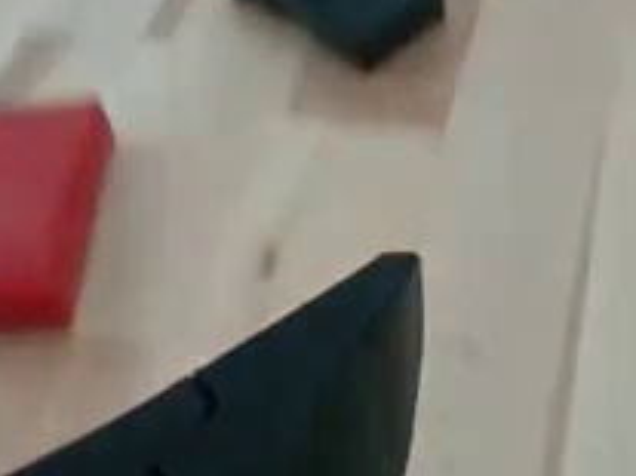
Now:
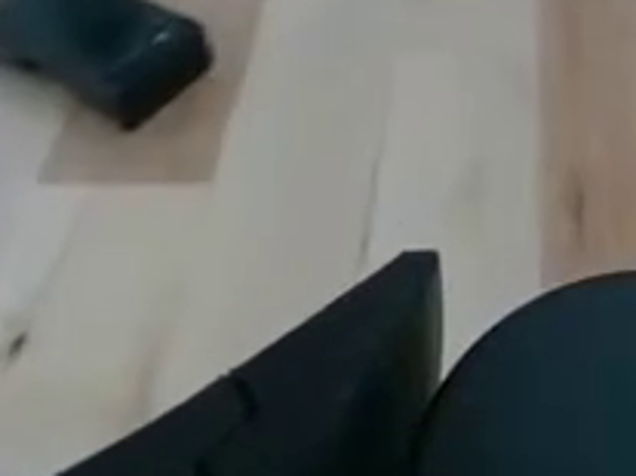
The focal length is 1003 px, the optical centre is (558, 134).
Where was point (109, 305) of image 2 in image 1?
[350, 237]
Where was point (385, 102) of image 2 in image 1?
[610, 68]
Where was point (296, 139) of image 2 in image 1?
[524, 96]
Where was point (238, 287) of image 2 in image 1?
[470, 232]
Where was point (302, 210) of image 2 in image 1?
[531, 165]
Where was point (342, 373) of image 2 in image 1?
on the gripper
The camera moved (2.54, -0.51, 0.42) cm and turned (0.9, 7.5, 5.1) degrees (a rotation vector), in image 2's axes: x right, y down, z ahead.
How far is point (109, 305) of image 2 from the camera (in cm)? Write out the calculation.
Match in image 1: (350, 237)
Lens distortion: small
Without the rotation = (350, 237) rotated by (-0.9, -7.5, -5.1) degrees = (219, 282)
Shift in x = 219 − 109 = 110 px
Pixels from centre = 219 − 558 = -339 px
Depth = (focal length × move right − pixels from centre × move ahead) ÷ shift = (1003 × 2.54 − (-339) × 0.42) ÷ 110 = (2547.62 − (-142.38)) ÷ 110 = 2690 ÷ 110 = 24.5 cm
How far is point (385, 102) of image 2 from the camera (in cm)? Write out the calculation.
Match in image 1: (610, 68)
Lens distortion: small
Without the rotation = (610, 68) rotated by (-0.9, -7.5, -5.1) degrees = (473, 85)
Shift in x = 473 − 385 = 88 px
Pixels from centre = 473 − 558 = -85 px
Depth = (focal length × move right − pixels from centre × move ahead) ÷ shift = (1003 × 2.54 − (-85) × 0.42) ÷ 88 = (2547.62 − (-35.7)) ÷ 88 = 2583.32 ÷ 88 = 29.4 cm
